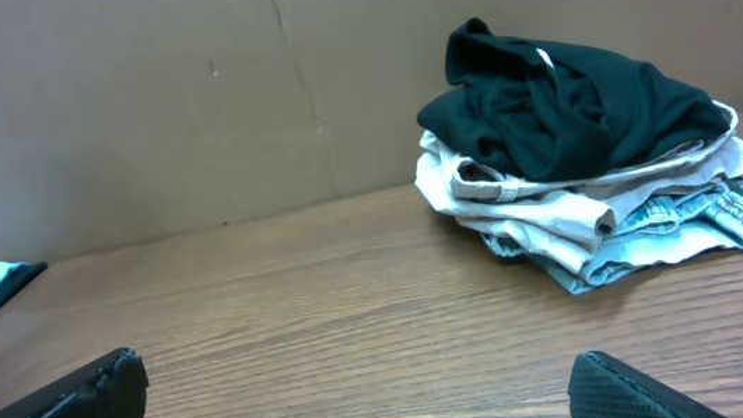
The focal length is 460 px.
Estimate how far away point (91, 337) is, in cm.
50.2
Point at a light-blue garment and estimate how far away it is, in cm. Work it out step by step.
Position in the image: (726, 215)
Edge pixels: (652, 197), (669, 262)
Size in the image = sqrt((669 - 652)^2 + (262 - 197)^2) = 67 px
Physical size ≈ 5.1 cm
Depth = focal length * physical size / size in the image = 460 * 5.1 / 67 = 35.0 cm
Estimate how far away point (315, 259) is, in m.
0.519
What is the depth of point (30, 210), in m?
0.689
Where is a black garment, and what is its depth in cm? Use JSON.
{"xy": [571, 120], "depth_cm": 34.1}
